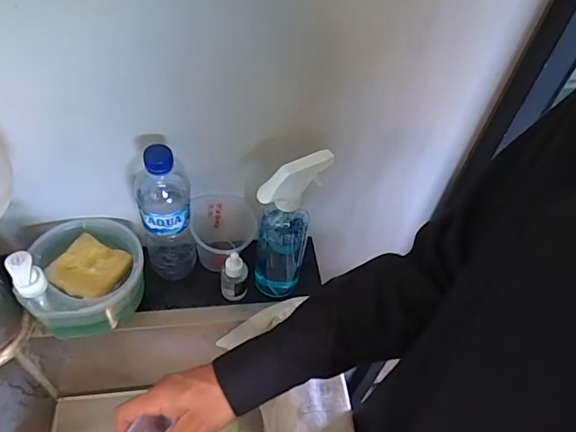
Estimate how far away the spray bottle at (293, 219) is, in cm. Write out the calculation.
Edges: (313, 152), (270, 297)
Actual size ~ 19.6 cm
Apparent size = sqrt((313 - 270)**2 + (297 - 152)**2) = 151 px
Focal length ~ 460 px
Distance from the camera = focal length * actual size / apparent size = 460 * 19.6 / 151 = 59.7 cm
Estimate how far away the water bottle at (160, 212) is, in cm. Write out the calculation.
Edges: (157, 143), (170, 280)
Actual size ~ 17.8 cm
Apparent size = sqrt((170 - 157)**2 + (280 - 143)**2) = 138 px
Distance from the camera = focal length * actual size / apparent size = 460 * 17.8 / 138 = 59.3 cm
